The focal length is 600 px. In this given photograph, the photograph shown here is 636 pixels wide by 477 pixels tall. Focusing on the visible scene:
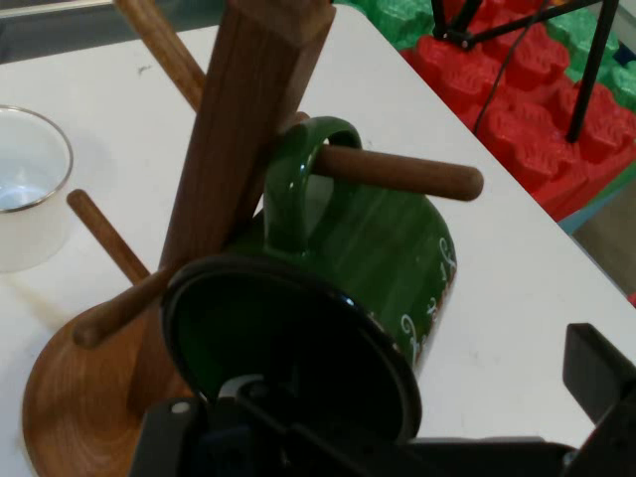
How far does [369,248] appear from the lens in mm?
186

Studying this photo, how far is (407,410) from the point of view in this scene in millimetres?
177

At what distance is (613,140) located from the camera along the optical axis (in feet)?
2.798

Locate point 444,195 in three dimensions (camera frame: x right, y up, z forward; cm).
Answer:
(3.4, 1.2, 16.2)

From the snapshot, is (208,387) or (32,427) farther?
(32,427)

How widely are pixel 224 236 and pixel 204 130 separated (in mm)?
45

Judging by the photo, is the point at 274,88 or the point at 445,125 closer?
the point at 274,88

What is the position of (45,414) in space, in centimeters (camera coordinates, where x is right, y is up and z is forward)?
(-16.3, -10.5, 36.3)

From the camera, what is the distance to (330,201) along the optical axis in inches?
7.70

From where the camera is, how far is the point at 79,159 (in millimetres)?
491

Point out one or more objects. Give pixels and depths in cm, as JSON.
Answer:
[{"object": "dark green mug", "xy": [397, 249], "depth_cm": 19.3}, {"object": "white cup", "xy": [25, 189], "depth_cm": 45.0}, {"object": "wooden mug tree", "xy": [249, 108], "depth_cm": 17.1}]

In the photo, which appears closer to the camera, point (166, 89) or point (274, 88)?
point (274, 88)

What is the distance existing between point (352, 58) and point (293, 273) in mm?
560

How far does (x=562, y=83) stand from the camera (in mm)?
899

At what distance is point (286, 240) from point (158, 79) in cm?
44.6

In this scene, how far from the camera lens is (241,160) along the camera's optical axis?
186 millimetres

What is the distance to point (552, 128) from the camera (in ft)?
2.676

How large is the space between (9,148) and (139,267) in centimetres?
20.8
